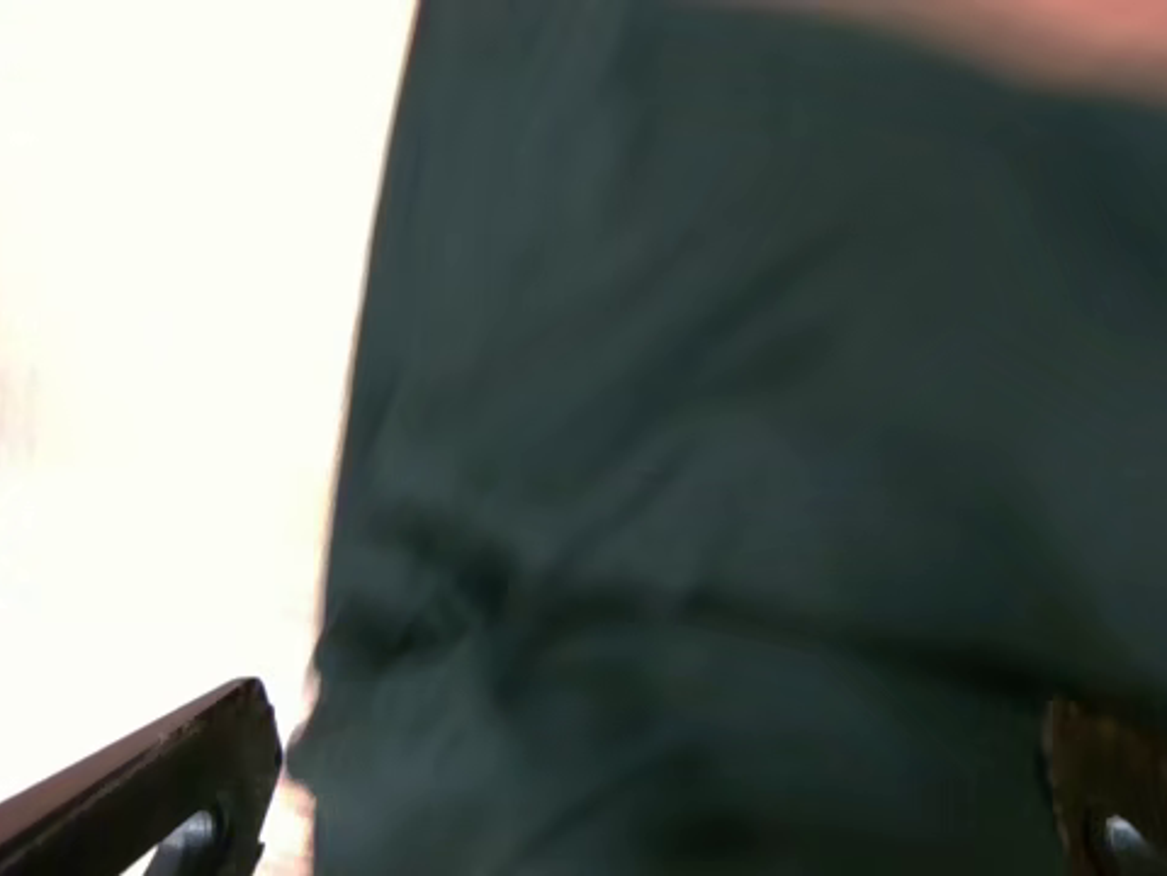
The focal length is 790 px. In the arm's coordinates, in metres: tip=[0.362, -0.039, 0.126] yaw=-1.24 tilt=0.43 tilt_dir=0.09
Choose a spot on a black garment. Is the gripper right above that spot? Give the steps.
Black garment: pixel (898, 385)
Where the gripper would land: (610, 536)
Offset right in the picture: about 0.086 m
Offset up in the picture: about 0.045 m
Picture right, in the arm's axes = (cos(yaw), sin(yaw)) = (cos(-1.24), sin(-1.24)) = (0.325, -0.946)
Picture up, in the arm's axes = (-sin(yaw), cos(yaw)) = (0.946, 0.325)
Move = offset right * picture right + offset up * picture up = 0.086 * (0.325, -0.946) + 0.045 * (0.946, 0.325) = (0.071, -0.067) m
Goal = tip + move = (0.362, -0.039) + (0.071, -0.067) = (0.433, -0.106) m
Length of the move = sqrt(0.071^2 + (-0.067)^2) = 0.098 m
Lined up (within 0.02 m)? 0.098 >= 0.02, so no
